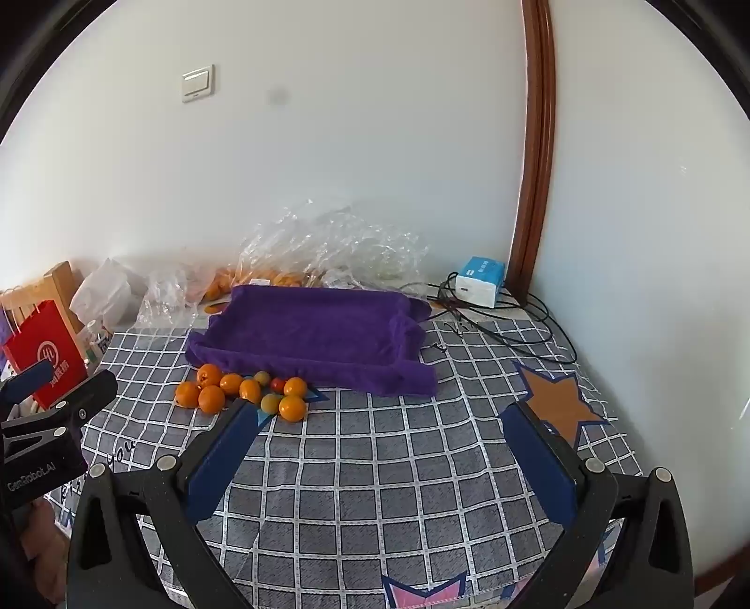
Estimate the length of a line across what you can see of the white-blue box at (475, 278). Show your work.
Actual size ~ 9.1 cm
Opposite edges: (458, 273), (500, 287)
Size in pixels = sqrt((500 - 458)**2 + (287 - 273)**2) = 44 px
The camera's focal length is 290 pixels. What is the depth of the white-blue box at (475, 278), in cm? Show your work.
Distance = focal length * actual size / size in pixels = 290 * 9.1 / 44 = 60.0 cm
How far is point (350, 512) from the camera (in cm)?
24.8
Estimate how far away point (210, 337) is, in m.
0.42
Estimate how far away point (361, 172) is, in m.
0.58
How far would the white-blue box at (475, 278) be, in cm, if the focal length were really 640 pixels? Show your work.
Distance = focal length * actual size / size in pixels = 640 * 9.1 / 44 = 132.4 cm
